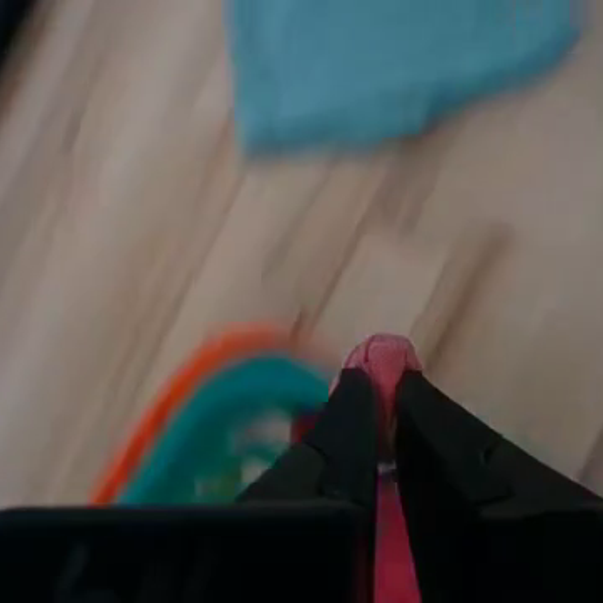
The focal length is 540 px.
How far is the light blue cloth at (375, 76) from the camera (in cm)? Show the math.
Physical span ≈ 14.9 cm
Endpoints: (235, 76), (536, 76)
Apparent span = 536 − 235 = 301 px
Depth = focal length × physical span / apparent span = 540 × 14.9 / 301 = 26.7 cm
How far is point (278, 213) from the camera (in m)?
0.279
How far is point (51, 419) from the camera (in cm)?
30.1
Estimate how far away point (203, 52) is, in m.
0.298
